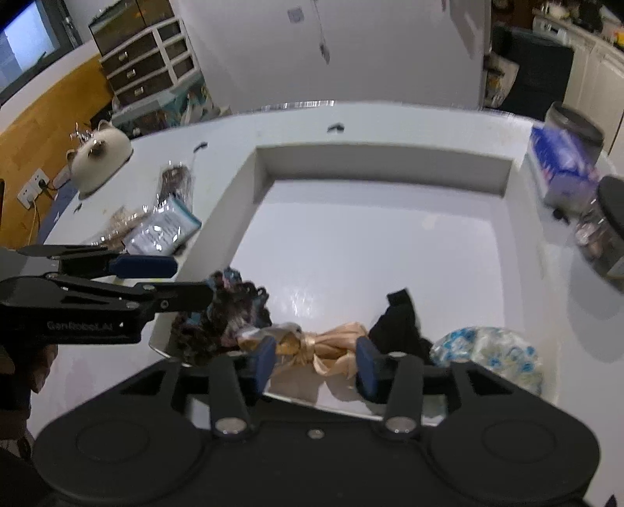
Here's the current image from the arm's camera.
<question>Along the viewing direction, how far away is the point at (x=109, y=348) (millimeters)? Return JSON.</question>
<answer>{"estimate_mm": 282}</answer>
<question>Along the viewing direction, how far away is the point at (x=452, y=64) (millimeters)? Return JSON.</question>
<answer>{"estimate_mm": 780}</answer>
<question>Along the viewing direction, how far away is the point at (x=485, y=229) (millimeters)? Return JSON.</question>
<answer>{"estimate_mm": 273}</answer>
